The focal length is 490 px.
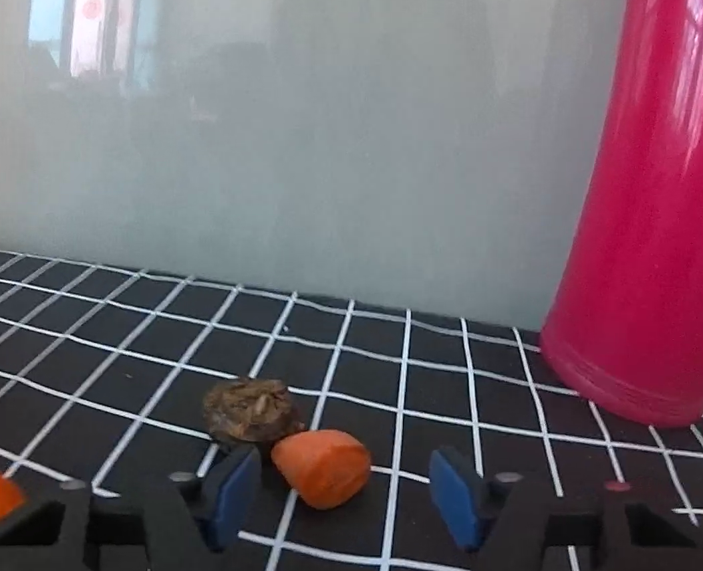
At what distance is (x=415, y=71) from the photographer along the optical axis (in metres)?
0.323

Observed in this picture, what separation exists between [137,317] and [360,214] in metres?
0.173

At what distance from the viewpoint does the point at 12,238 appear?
0.400m

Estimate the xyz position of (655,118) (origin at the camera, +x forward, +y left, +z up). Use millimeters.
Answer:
(231, -169, 98)

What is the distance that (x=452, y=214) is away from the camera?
1.168ft

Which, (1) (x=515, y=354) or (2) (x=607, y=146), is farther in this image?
(1) (x=515, y=354)

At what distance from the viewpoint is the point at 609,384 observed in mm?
267

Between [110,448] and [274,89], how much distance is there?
0.261 meters

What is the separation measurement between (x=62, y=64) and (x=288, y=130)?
0.211 metres

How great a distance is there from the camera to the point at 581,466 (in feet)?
0.717

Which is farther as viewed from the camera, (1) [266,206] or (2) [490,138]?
(1) [266,206]

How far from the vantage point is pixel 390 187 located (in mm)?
354

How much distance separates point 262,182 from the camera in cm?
36.2

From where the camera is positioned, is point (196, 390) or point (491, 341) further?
point (491, 341)

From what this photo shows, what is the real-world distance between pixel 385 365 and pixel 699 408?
0.697ft

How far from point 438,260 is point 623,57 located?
7.87 inches

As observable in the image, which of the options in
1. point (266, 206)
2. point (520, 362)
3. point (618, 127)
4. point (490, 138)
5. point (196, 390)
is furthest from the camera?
point (266, 206)

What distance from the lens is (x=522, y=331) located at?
0.346 m

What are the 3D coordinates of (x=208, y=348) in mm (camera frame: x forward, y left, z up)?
(272, 81, -35)

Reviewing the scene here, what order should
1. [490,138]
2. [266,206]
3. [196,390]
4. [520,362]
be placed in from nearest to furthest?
[196,390] < [520,362] < [490,138] < [266,206]

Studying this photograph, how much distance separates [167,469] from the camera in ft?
0.607

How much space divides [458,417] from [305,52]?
261 millimetres

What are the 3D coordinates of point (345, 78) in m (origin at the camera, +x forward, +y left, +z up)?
(0.329, 0.004, 0.146)
